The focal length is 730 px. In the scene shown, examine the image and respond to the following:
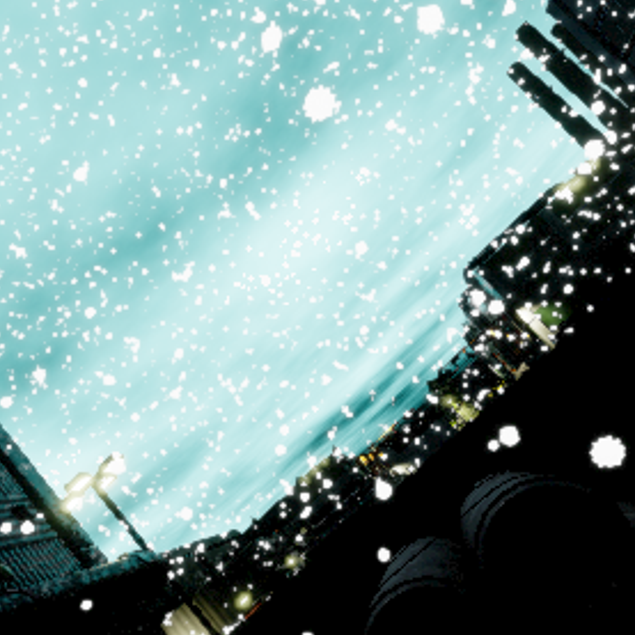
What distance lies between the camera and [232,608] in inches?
1464

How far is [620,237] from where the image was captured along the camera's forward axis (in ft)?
248

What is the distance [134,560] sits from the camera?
16.1 meters

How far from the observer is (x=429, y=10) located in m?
4.93

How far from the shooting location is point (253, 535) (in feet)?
245

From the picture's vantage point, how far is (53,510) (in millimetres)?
17715
